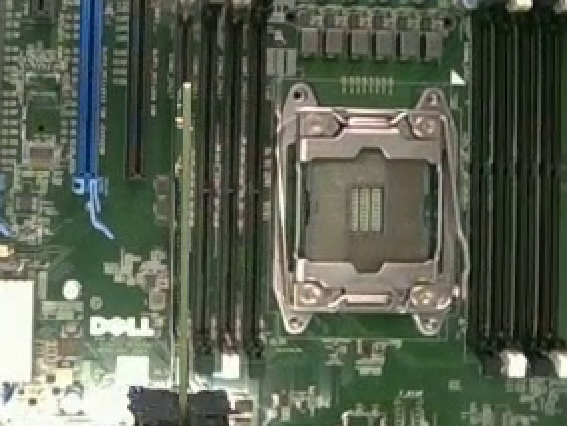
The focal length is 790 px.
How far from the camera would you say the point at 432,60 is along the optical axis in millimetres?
339

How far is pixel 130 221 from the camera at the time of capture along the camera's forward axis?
32.0 cm

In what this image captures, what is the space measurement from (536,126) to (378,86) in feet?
0.224

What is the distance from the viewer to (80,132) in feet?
1.002

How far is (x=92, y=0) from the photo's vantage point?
0.997 ft

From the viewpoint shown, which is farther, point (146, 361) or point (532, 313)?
point (532, 313)

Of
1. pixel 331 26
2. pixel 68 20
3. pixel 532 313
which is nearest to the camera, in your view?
pixel 68 20

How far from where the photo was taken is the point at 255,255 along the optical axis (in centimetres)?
32.9

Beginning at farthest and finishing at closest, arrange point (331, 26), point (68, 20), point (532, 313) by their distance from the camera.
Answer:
1. point (532, 313)
2. point (331, 26)
3. point (68, 20)

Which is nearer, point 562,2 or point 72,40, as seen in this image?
point 72,40

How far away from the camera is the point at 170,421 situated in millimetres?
128

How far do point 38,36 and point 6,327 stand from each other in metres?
0.118

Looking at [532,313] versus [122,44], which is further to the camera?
[532,313]

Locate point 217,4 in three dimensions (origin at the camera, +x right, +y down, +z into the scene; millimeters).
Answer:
(-25, -81, 301)

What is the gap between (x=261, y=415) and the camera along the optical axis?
33.7 cm

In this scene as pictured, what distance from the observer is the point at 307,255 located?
1.091 feet

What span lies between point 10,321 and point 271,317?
4.18 inches

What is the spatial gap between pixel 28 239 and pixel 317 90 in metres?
0.134

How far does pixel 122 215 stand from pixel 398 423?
0.472 ft

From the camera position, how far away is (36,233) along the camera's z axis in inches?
12.29

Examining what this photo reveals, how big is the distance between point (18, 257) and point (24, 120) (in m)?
0.056

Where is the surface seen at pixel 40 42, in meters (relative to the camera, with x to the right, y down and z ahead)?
(-0.099, -0.069, 0.306)

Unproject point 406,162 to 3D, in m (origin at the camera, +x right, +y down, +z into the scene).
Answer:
(0.050, -0.022, 0.338)
